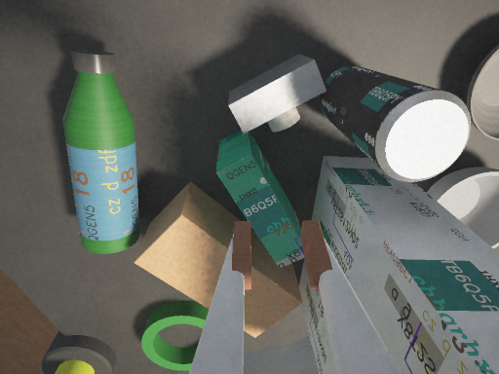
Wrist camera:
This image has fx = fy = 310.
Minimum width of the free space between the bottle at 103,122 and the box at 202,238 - 0.2 in
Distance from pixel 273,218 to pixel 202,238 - 2.6 in
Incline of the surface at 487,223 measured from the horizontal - 62°
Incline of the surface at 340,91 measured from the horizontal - 90°
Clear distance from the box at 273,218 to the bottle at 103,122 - 2.9 in
